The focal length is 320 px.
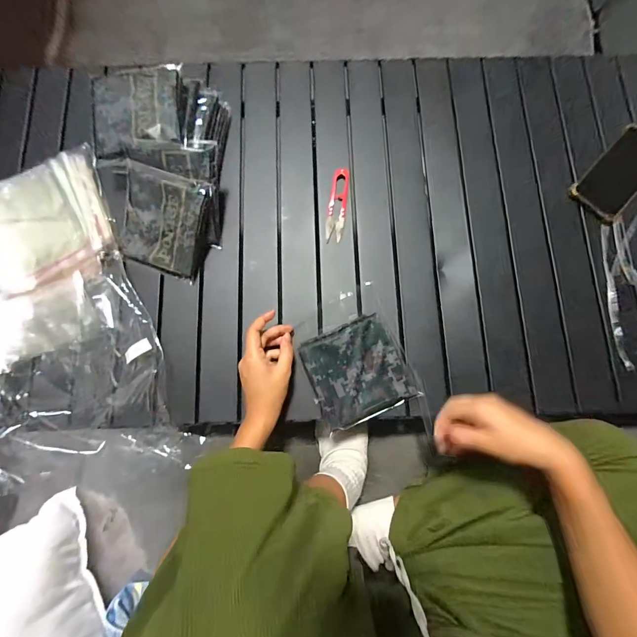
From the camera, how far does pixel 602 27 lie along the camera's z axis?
1.02 meters

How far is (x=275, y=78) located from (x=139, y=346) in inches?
19.28

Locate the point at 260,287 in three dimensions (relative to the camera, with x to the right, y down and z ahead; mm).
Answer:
(-86, -47, 474)

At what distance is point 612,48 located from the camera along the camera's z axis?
3.260 feet

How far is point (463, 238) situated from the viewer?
1.597 ft

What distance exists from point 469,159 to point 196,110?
0.43 metres

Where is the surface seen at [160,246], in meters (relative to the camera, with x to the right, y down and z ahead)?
(-0.231, -0.105, 0.463)

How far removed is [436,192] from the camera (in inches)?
19.76

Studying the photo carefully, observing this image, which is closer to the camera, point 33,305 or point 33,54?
point 33,305

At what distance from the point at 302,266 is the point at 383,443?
316mm

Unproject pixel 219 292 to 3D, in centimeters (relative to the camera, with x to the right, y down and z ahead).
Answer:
(-14.6, -3.8, 46.9)

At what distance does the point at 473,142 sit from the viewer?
521 millimetres

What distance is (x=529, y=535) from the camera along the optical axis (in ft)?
1.18

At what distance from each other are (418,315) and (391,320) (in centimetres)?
4.3

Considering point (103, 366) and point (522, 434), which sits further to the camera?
point (103, 366)

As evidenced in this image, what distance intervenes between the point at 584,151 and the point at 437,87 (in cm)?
26.0

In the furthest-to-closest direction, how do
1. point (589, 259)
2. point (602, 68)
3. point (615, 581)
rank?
point (602, 68) → point (589, 259) → point (615, 581)

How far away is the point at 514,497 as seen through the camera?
39.5cm

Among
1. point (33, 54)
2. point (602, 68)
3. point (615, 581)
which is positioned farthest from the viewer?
point (33, 54)

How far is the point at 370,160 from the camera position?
1.669ft

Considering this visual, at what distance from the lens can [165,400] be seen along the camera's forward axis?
431 millimetres

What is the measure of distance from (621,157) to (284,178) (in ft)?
1.76

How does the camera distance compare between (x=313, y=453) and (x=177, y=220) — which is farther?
(x=313, y=453)
